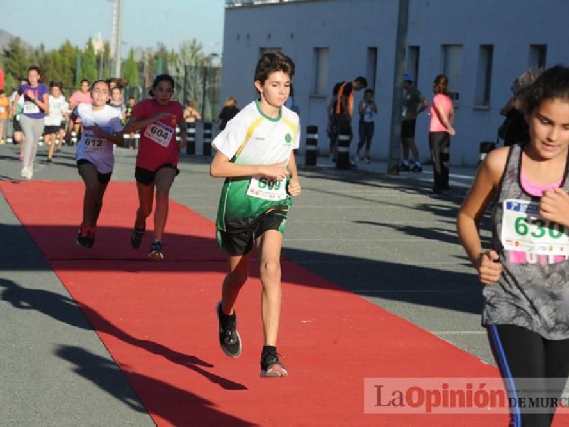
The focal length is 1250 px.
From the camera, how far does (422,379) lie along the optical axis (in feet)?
24.8

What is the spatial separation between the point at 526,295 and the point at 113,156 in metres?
9.13

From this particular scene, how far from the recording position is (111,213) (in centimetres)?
1728

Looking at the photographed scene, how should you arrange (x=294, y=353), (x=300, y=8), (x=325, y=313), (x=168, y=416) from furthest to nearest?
(x=300, y=8) > (x=325, y=313) > (x=294, y=353) > (x=168, y=416)

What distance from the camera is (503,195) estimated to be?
4.75m

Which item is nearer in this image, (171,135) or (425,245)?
(171,135)

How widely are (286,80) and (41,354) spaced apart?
7.81ft

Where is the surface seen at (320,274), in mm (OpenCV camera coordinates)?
(350, 586, 12110)

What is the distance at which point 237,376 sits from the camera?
24.7 feet

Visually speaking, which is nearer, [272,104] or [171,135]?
[272,104]

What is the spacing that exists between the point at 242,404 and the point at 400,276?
5.52m

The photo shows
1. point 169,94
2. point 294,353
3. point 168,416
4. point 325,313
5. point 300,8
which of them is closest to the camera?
point 168,416

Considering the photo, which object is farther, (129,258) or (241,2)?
(241,2)

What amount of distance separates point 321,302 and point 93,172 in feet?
12.3

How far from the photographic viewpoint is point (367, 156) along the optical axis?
3166 centimetres

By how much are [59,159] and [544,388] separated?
26.6 meters

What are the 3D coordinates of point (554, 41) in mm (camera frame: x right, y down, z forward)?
(6710, -4274, 31120)

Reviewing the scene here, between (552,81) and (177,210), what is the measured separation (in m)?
13.8

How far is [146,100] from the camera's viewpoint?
1228 cm

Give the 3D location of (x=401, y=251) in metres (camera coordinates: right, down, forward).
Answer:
(1.31, 0.43, 14.07)

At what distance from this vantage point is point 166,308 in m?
9.90

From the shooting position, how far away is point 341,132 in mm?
27830

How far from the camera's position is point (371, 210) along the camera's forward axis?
1894 cm
